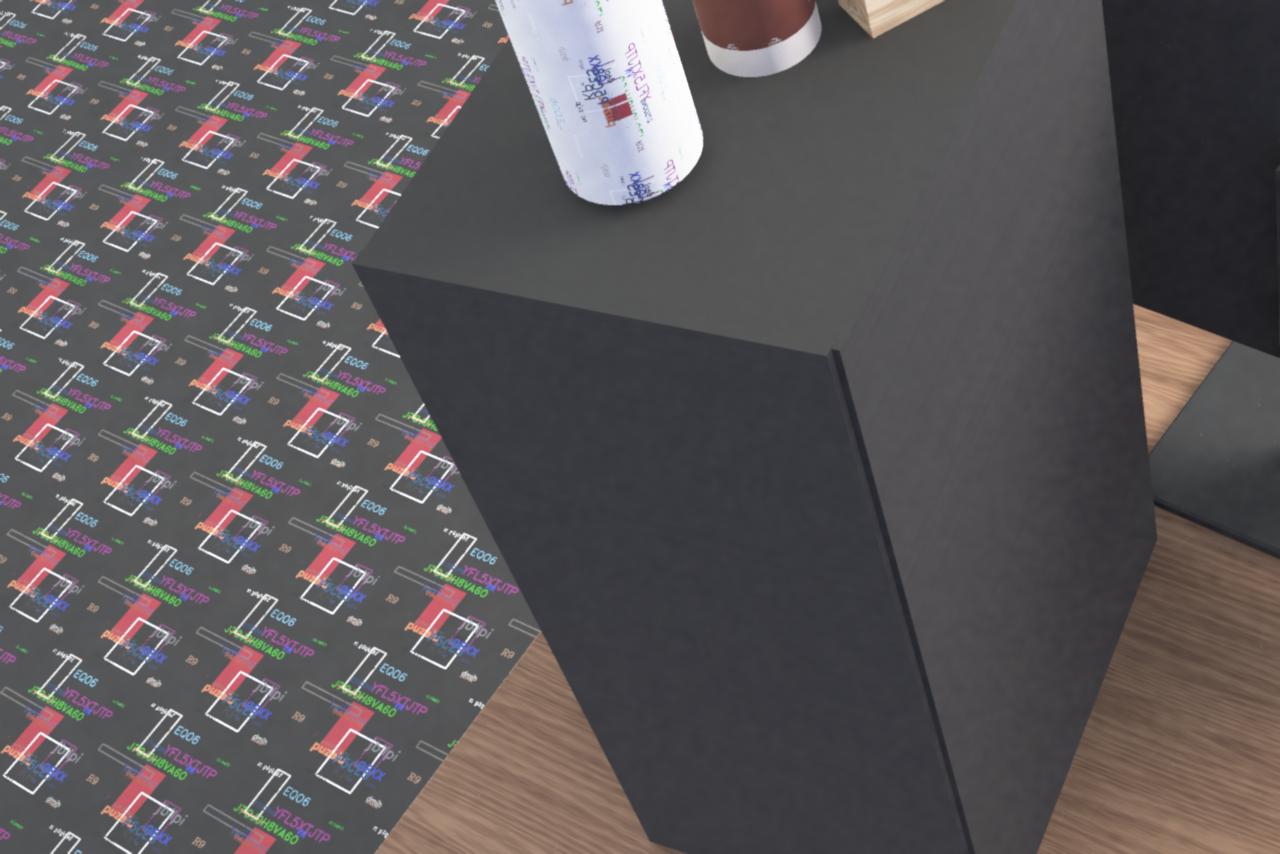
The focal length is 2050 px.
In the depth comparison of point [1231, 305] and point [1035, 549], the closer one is point [1035, 549].
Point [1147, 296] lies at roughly 4 feet from the camera.
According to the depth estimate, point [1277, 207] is 4 feet from the camera.
